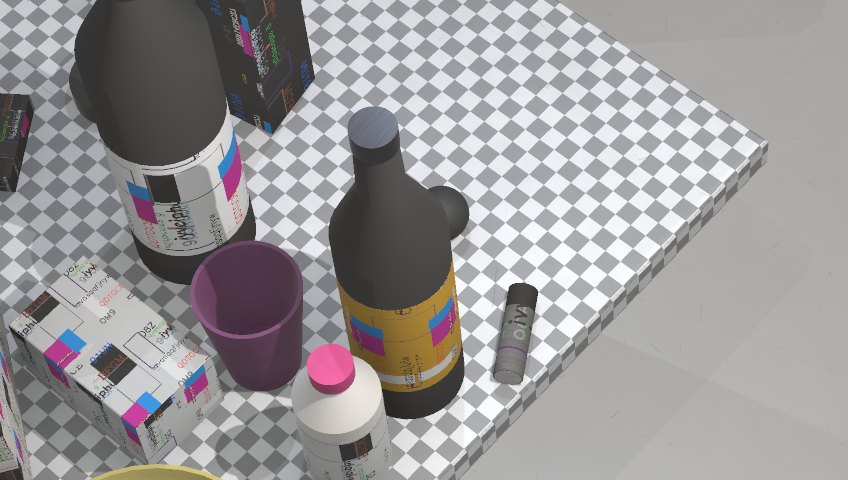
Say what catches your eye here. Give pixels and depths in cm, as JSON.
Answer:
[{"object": "cup", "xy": [252, 305], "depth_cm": 170.4}]

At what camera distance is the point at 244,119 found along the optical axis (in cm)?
181.7

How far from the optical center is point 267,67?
1753 mm

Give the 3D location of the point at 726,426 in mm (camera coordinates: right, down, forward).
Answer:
(322, 199, 2617)

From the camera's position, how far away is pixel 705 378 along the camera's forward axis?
264.9cm

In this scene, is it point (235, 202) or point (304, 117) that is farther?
point (304, 117)

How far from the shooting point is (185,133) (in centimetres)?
159.6

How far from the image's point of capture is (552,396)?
2650 millimetres

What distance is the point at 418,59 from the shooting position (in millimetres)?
1839

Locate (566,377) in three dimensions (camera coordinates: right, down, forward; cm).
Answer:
(15.4, 14.9, 266.1)

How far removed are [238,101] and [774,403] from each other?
101.2 cm

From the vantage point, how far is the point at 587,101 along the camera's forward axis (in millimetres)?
1809

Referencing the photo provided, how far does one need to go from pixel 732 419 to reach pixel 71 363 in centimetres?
113.1

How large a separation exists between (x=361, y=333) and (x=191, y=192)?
158mm

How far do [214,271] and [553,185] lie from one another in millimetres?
268

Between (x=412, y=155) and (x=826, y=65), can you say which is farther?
(x=826, y=65)

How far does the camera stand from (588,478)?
259.6 centimetres

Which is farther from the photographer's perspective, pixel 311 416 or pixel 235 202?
pixel 235 202
